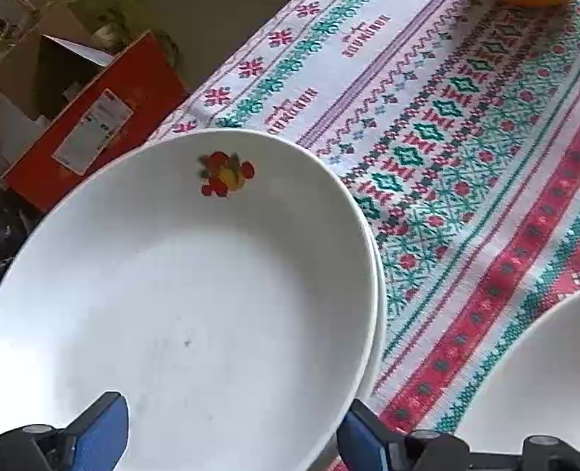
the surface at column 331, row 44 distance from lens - 11.5 inches
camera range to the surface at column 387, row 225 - 9.1 inches
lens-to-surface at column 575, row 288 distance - 7.6 inches
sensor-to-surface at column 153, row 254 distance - 9.6 inches
